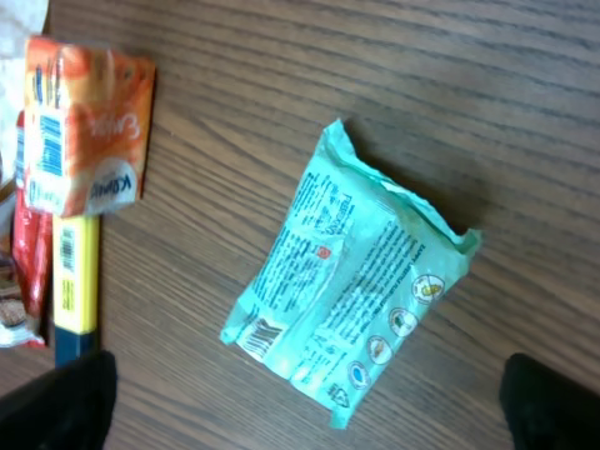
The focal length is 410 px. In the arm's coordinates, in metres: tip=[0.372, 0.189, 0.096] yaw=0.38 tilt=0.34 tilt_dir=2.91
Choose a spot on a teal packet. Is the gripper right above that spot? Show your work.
Teal packet: pixel (345, 306)
Spot straight below the gripper: (364, 267)
Error right in the image ~ -0.008 m
Error up in the image ~ -0.020 m
Image right, in the arm's axes = (cos(yaw), sin(yaw)) = (cos(0.38), sin(0.38)) = (0.929, 0.371)
Image up, in the arm's axes = (-sin(yaw), cos(yaw)) = (-0.371, 0.929)
Move = error right * image right + error up * image up = -0.008 * (0.929, 0.371) + (-0.020) * (-0.371, 0.929) = (0.000, -0.022) m
Goal = tip + move = (0.372, 0.189) + (0.000, -0.022) = (0.372, 0.167) m
Length of the move = sqrt(0.000**2 + (-0.022)**2) = 0.022 m
Lined up (within 0.02 m)? 0.022 >= 0.02, so no
